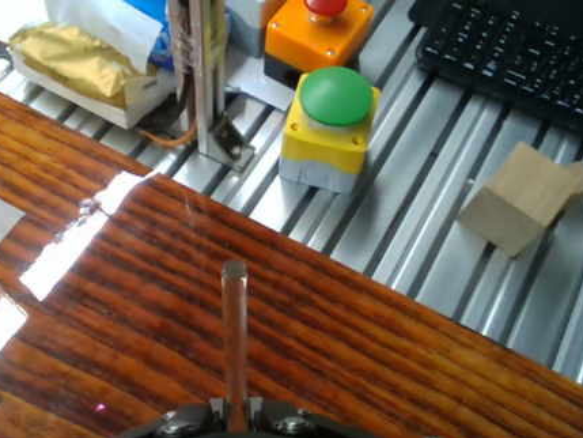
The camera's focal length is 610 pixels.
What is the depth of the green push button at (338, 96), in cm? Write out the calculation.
Physical span: about 5.9 cm
Edge pixels: (299, 96), (373, 96)
Span in the image = 373 - 299 = 74 px
Depth = focal length * physical span / span in the image = 610 * 5.9 / 74 = 48.6 cm
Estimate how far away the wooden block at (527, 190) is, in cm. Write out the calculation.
Physical span: about 8.1 cm
Edge pixels: (488, 240), (550, 162)
Span in the image = sqrt((550 - 488)^2 + (240 - 162)^2) = 100 px
Depth = focal length * physical span / span in the image = 610 * 8.1 / 100 = 49.4 cm
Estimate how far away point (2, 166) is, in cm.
55.1
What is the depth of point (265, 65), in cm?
60.5
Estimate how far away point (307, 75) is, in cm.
51.3
